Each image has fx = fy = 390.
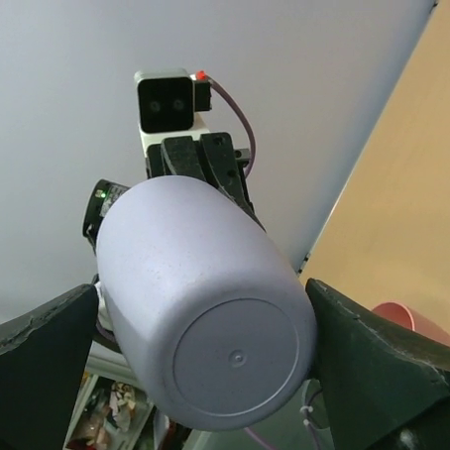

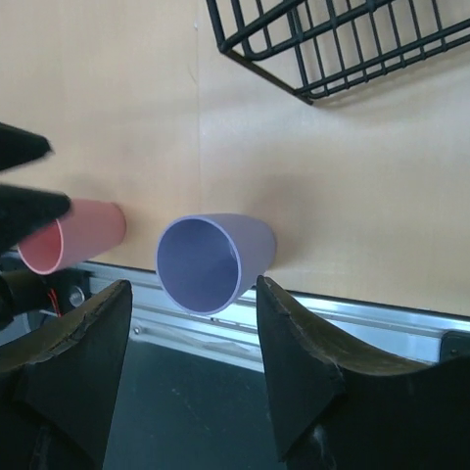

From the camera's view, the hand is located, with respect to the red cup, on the right.
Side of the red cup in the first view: right.
